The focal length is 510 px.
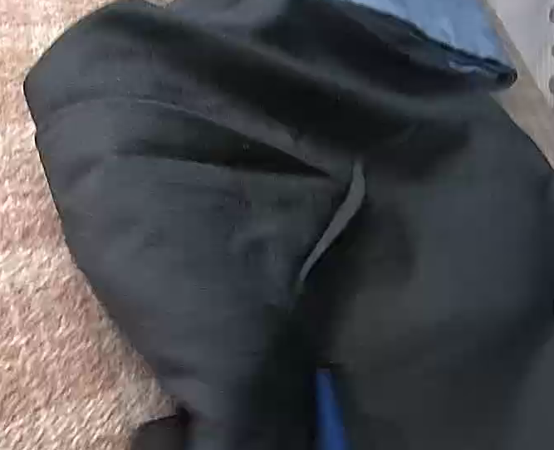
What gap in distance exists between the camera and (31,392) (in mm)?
103

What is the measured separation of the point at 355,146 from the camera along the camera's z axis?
0.563 ft

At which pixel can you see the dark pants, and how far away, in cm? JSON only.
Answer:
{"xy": [277, 212], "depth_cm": 13.8}

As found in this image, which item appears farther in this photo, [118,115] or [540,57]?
[540,57]

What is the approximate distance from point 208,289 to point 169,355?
0.056 ft

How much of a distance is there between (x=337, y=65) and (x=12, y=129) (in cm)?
10.8

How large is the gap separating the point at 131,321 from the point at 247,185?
0.049 metres

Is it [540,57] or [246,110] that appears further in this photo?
[540,57]

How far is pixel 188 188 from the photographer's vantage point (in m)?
0.123

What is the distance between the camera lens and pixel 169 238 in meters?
0.113

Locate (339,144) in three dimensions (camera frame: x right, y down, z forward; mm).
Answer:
(21, -27, 168)

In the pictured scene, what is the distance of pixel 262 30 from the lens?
151 mm

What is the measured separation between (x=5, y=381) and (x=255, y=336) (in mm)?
59

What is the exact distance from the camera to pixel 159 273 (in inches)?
4.31

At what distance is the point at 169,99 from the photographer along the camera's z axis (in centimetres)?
13.4

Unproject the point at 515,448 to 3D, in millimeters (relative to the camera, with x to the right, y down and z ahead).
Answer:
(82, 76, 150)

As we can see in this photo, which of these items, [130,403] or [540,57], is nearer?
[130,403]

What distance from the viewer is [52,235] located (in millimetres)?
124
